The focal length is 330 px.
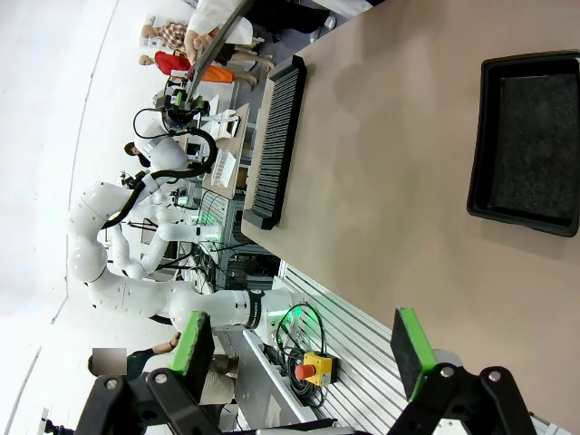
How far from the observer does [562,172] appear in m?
0.241

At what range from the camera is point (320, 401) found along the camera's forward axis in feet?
2.766

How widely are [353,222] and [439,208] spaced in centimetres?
19.3

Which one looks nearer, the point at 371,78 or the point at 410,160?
the point at 410,160

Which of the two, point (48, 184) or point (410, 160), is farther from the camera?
point (48, 184)

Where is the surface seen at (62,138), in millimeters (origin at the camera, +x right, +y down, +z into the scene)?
(-3471, -1301, 3978)

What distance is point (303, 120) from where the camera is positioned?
80.9 cm

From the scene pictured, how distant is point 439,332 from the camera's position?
0.374 meters

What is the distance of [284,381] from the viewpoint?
993mm

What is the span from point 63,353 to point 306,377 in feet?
12.588

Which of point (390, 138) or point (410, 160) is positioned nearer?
point (410, 160)

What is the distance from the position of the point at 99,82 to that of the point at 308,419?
516.6 centimetres

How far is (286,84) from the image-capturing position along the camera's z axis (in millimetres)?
870

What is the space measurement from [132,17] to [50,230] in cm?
359.9

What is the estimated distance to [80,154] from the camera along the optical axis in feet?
13.800

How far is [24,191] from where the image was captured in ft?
12.459

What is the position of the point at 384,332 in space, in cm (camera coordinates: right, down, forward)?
(20.6, 23.9, 67.3)

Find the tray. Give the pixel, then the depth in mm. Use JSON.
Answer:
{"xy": [530, 146], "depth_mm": 276}

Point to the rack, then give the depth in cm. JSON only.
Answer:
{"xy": [276, 146], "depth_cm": 88.7}
